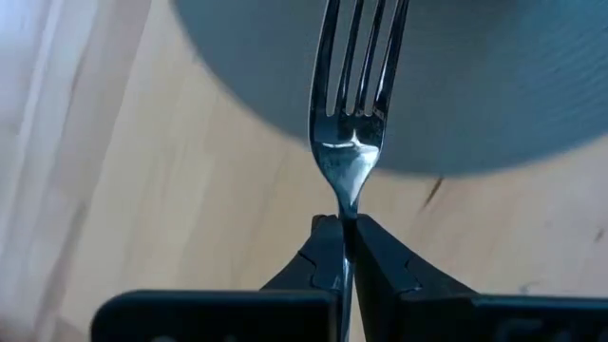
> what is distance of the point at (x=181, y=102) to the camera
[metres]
I'd estimate 0.233 m.
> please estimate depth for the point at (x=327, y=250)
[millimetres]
Its depth is about 73 mm.
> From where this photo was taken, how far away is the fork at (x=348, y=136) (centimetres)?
It's about 10.1 cm away.
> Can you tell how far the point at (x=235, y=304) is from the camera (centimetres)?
Depth: 3.4 cm.
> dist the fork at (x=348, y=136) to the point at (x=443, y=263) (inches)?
Around 5.5 in, point to point.
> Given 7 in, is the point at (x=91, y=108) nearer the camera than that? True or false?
false
